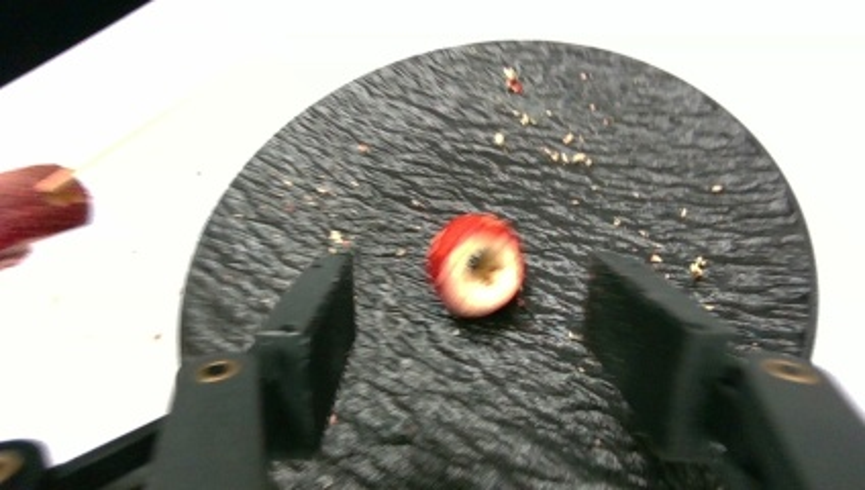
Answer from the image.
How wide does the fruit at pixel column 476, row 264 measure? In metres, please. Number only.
0.03
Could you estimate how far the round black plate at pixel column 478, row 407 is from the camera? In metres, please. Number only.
0.13
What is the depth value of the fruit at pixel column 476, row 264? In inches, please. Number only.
6
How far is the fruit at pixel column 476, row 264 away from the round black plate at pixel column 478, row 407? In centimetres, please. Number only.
4
